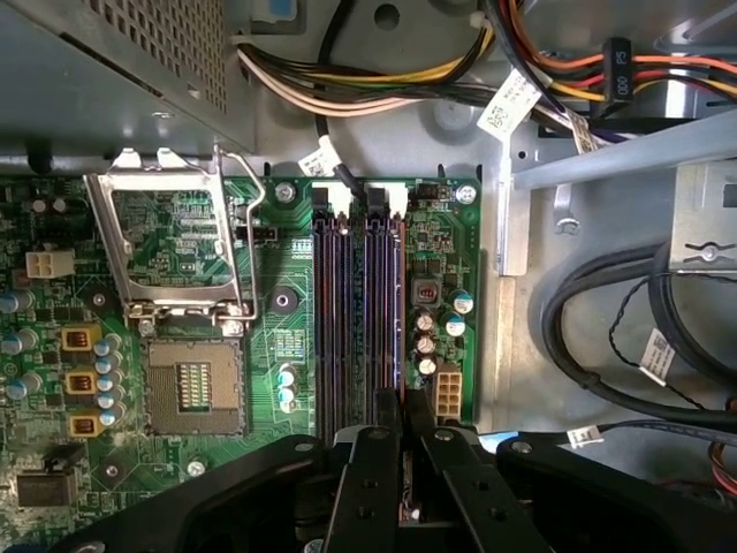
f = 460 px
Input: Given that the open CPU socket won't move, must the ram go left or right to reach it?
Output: left
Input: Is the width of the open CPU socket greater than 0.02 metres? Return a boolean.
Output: true
